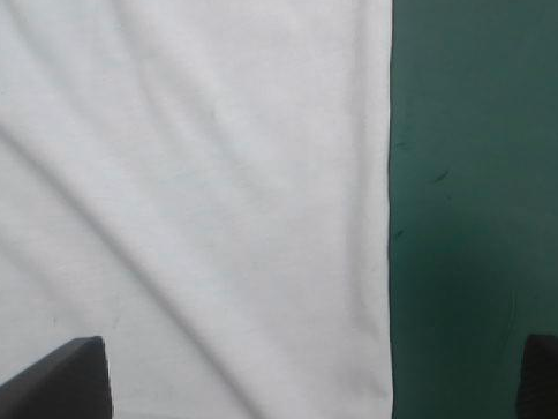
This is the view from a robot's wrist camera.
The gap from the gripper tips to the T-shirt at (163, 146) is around 18.6 centimeters.
